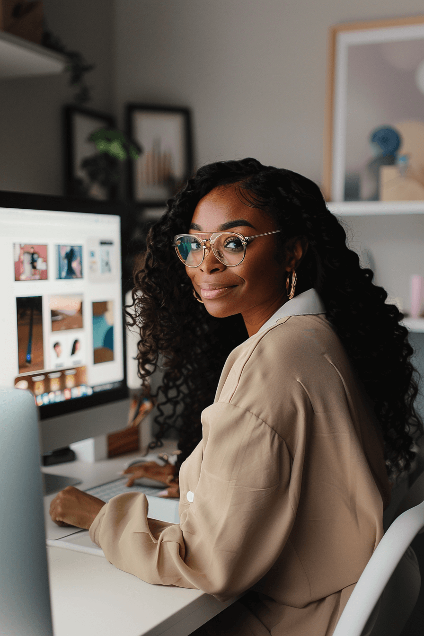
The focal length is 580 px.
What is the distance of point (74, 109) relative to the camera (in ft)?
7.99

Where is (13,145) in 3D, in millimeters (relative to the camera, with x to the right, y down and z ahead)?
(-740, -644, 2168)

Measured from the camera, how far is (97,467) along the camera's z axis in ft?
4.47

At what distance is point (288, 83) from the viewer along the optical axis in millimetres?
2502

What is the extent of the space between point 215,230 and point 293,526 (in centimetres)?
50

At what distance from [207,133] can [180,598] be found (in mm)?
2241

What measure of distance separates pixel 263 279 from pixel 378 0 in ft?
6.12

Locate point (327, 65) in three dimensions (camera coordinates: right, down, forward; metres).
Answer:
(0.47, -1.03, 2.37)

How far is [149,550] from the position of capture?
816mm

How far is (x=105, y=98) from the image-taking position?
109 inches

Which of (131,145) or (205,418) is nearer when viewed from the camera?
(205,418)

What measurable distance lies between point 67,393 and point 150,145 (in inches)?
68.3

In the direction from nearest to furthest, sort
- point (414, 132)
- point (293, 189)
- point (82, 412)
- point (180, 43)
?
point (293, 189) < point (82, 412) < point (414, 132) < point (180, 43)

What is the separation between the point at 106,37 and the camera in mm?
2729

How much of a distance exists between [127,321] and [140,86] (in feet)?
5.91

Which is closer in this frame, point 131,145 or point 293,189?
point 293,189

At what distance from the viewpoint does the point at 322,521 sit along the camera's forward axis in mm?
846

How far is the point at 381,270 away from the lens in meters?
2.39

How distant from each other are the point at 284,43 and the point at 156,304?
5.61ft

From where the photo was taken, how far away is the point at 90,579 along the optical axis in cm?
83

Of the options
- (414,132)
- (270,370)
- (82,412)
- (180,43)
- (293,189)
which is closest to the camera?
(270,370)

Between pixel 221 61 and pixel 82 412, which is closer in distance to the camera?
pixel 82 412

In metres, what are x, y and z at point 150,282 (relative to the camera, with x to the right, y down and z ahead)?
(-0.14, -0.08, 1.28)
